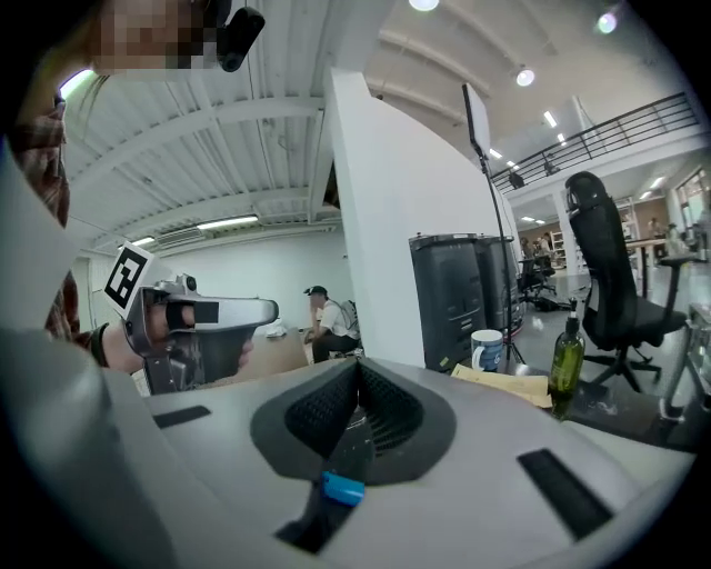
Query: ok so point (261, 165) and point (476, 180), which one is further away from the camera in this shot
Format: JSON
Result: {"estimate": "point (476, 180)"}
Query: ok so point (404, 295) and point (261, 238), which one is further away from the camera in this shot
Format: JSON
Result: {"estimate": "point (261, 238)"}
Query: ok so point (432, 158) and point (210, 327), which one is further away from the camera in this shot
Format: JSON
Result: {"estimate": "point (432, 158)"}
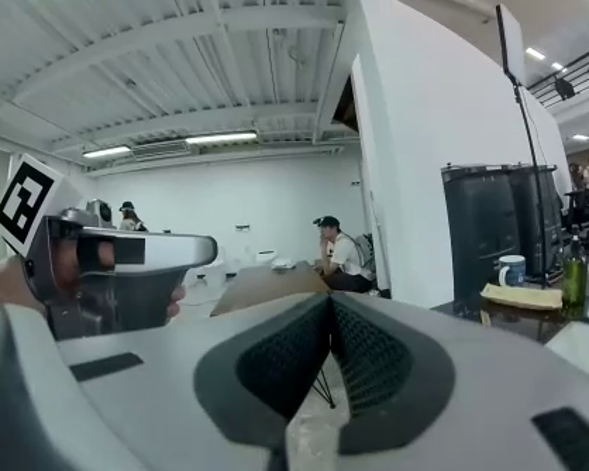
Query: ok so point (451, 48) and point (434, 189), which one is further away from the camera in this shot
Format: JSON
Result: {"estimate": "point (451, 48)"}
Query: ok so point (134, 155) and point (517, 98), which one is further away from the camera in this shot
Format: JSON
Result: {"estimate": "point (134, 155)"}
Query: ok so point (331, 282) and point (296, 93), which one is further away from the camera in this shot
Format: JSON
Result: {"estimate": "point (296, 93)"}
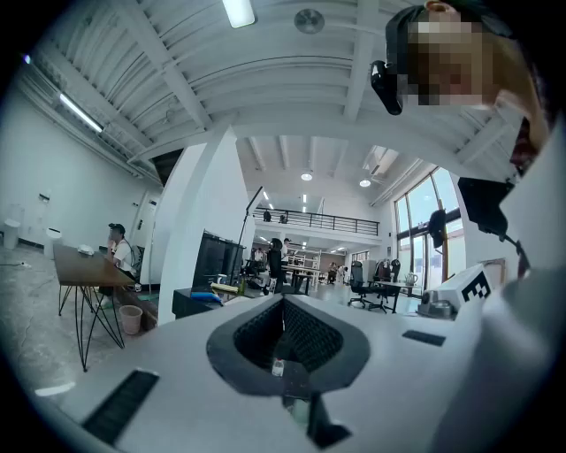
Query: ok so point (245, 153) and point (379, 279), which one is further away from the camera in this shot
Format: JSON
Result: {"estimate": "point (245, 153)"}
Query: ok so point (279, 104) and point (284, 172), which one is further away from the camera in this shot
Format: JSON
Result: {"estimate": "point (284, 172)"}
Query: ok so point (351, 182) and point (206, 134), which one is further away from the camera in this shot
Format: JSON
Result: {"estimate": "point (351, 182)"}
